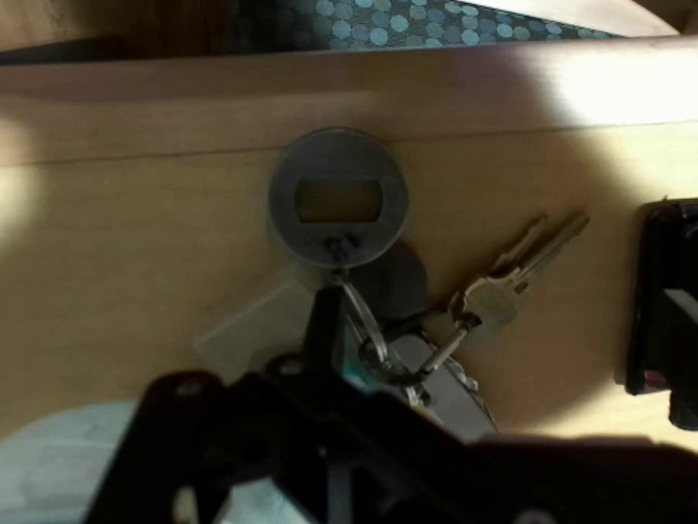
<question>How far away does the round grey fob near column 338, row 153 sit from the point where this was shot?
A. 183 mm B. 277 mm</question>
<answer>A. 183 mm</answer>
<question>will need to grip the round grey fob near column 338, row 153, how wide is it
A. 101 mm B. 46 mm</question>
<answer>B. 46 mm</answer>
